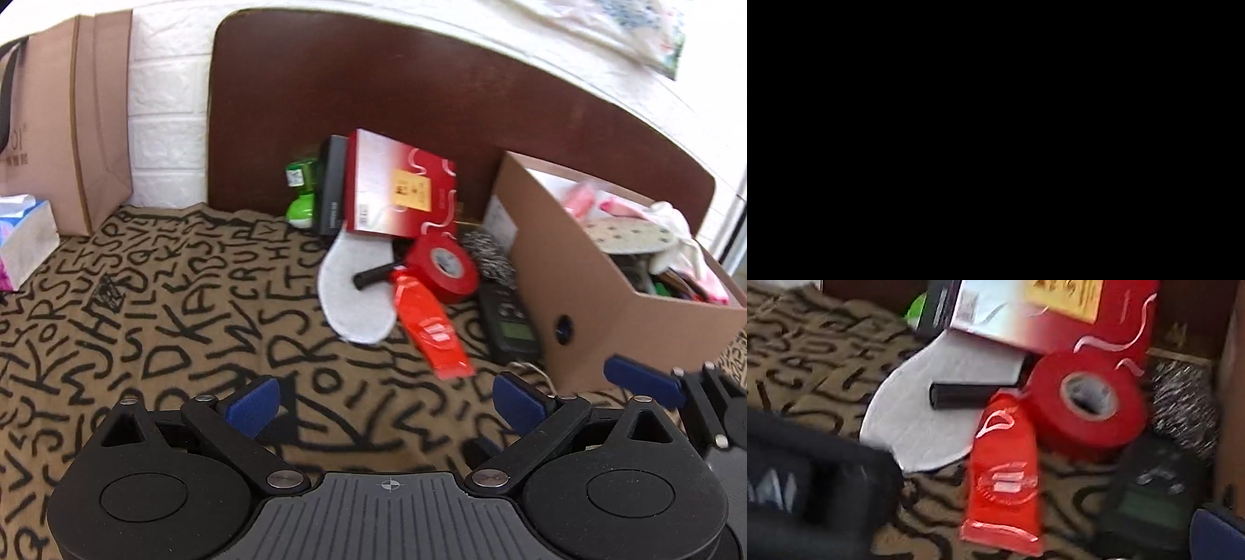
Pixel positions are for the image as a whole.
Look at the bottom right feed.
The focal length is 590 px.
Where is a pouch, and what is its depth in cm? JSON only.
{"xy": [1005, 479], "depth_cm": 28.9}
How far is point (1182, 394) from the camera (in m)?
0.34
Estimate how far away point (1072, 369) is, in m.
0.36
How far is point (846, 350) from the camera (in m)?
0.41
